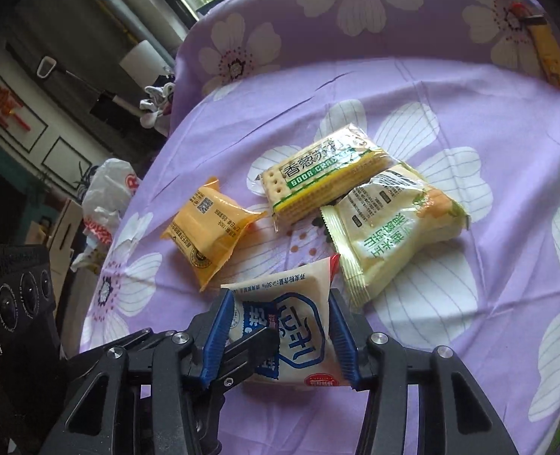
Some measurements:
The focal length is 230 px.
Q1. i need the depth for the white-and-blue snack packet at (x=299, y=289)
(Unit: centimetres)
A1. 10.9 cm.

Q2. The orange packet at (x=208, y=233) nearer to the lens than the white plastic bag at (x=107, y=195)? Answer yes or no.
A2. Yes.

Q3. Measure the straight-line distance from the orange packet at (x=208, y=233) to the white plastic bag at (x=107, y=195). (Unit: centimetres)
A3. 57.1 cm

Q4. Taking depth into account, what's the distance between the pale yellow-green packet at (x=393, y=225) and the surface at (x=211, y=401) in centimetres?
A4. Approximately 13.3 cm.

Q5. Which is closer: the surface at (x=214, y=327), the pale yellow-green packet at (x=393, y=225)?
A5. Looks like the surface at (x=214, y=327).

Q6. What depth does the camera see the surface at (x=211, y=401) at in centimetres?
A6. Close to 6.8 cm.

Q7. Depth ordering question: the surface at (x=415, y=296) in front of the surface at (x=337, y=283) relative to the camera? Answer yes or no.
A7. Yes.

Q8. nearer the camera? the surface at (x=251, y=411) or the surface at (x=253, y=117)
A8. The surface at (x=251, y=411) is closer.

